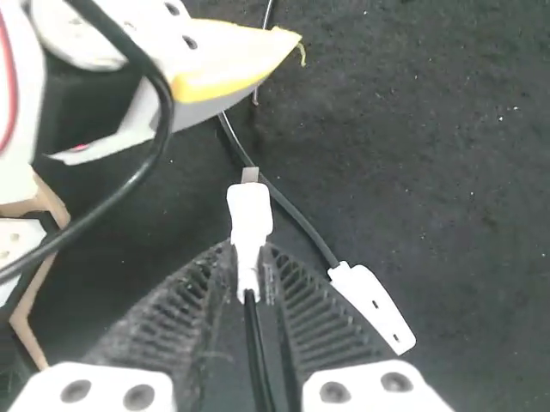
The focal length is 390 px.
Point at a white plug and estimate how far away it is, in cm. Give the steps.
Pixel: (356, 282)
Endpoints: (339, 265), (414, 345)
Size in pixels = √((414 − 339)² + (345 − 265)²) = 110 px
Actual size ≈ 6.0 cm
Depth = focal length × actual size / size in pixels = 390 × 6.0 / 110 = 21.3 cm
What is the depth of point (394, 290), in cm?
22.4
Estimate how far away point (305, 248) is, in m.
0.219
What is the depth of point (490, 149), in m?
0.221
